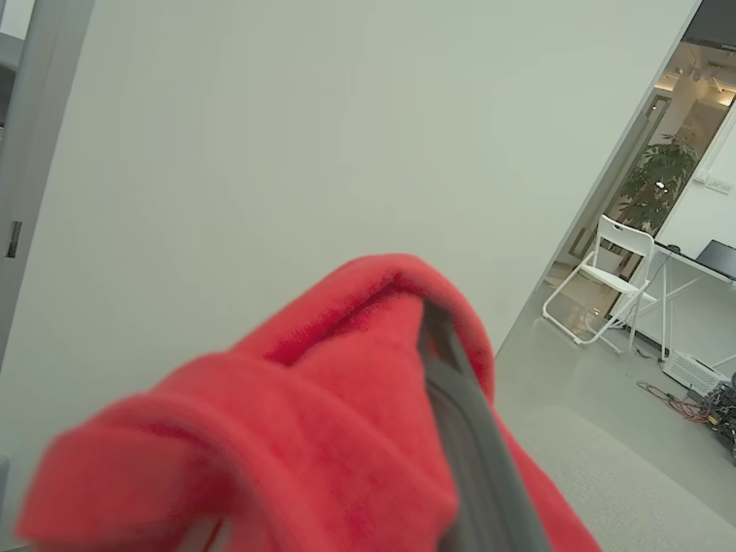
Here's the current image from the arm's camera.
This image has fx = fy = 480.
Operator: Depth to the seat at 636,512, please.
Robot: 65.7 cm
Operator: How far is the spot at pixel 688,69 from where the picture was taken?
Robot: 348.2 cm
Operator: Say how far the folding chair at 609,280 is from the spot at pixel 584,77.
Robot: 235.0 cm
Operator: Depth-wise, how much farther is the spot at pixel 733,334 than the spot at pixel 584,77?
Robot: 216.6 cm
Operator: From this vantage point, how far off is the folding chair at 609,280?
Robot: 287.1 cm
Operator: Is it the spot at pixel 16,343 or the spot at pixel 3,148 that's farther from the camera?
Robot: the spot at pixel 16,343
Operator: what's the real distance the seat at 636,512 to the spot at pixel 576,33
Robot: 73.1 cm
